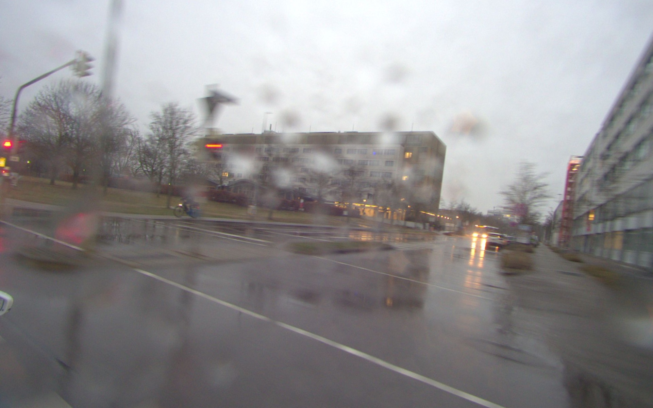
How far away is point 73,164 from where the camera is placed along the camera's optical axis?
133 feet

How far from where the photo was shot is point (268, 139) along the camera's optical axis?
106 ft

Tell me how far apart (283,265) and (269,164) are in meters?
26.5

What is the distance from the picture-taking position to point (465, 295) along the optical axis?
8.40 meters

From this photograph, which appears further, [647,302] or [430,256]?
[430,256]

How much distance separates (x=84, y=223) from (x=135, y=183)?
232 ft

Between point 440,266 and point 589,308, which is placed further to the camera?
point 440,266

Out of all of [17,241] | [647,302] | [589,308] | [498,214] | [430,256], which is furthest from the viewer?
[430,256]

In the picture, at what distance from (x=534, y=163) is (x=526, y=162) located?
0.51m

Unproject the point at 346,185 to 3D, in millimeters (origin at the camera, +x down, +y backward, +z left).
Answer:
(-3720, -46817, -2599)

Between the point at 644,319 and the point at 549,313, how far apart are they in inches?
92.5

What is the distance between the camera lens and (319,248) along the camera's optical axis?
12.4 metres

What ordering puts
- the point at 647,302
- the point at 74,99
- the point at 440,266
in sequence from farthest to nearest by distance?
1. the point at 74,99
2. the point at 440,266
3. the point at 647,302

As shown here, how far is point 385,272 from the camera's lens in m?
10.4

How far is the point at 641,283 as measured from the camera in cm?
1089

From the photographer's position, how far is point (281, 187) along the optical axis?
35.4 metres

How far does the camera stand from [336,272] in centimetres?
894

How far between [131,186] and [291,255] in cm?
6914

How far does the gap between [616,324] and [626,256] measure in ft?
100

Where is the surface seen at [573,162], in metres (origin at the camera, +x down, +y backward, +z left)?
(-11.31, -77.75, -56.99)

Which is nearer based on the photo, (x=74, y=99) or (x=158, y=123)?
(x=158, y=123)

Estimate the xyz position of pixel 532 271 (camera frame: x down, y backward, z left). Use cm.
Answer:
(266, -1601, -976)

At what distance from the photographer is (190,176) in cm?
835
